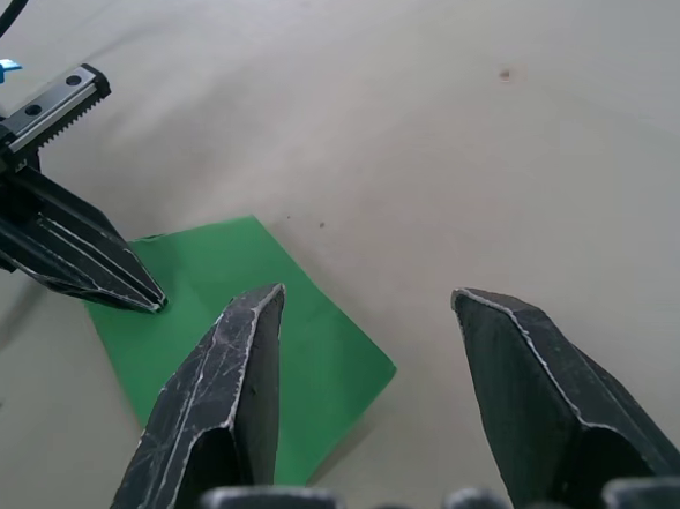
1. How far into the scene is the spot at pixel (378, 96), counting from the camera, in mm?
Depth: 194 millimeters.
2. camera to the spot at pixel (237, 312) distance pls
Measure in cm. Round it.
Somewhere near 8 centimeters.
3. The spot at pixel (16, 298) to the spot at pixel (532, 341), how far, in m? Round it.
The distance is about 0.22 meters.
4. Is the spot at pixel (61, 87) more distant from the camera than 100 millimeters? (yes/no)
yes
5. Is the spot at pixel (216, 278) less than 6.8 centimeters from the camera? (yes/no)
no
